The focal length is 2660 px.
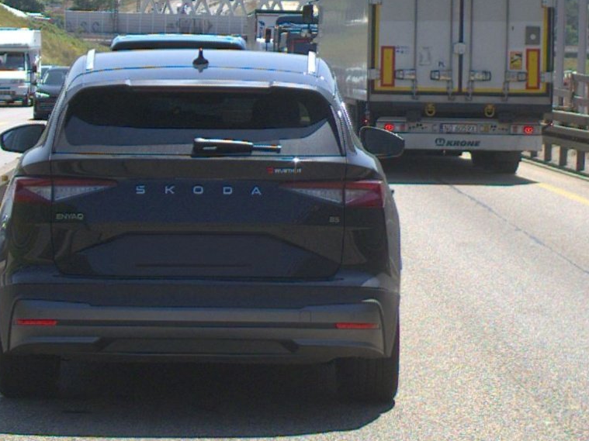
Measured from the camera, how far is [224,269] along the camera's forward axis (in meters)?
11.0

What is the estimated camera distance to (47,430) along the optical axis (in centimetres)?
1121

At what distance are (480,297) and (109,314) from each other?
25.0ft

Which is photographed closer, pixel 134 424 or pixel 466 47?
pixel 134 424

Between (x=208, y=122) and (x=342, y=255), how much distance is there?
2.57ft

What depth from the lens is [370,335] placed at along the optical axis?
1102cm

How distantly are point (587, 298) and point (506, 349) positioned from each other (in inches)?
139

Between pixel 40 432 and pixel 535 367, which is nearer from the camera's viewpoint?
pixel 40 432

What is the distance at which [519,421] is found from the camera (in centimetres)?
1183

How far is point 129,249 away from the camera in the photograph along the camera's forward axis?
10954 mm

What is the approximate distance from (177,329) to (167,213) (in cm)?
48

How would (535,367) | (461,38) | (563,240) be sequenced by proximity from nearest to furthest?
1. (535,367)
2. (563,240)
3. (461,38)

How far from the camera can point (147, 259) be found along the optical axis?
10.8 metres

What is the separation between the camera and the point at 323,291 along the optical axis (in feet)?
36.1

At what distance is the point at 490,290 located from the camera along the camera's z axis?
61.9 ft

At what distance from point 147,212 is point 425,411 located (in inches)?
76.4

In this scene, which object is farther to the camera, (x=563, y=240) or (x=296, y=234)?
(x=563, y=240)

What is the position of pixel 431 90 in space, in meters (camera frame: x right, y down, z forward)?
(1.90, -1.79, 36.90)

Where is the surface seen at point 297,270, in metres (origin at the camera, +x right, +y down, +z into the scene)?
(0.01, 0.20, 10.97)

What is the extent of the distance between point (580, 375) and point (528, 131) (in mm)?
23582

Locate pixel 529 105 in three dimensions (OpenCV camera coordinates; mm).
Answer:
(3256, -1576, 36883)

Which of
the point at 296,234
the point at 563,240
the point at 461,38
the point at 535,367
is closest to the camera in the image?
the point at 296,234

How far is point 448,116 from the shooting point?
36966 millimetres
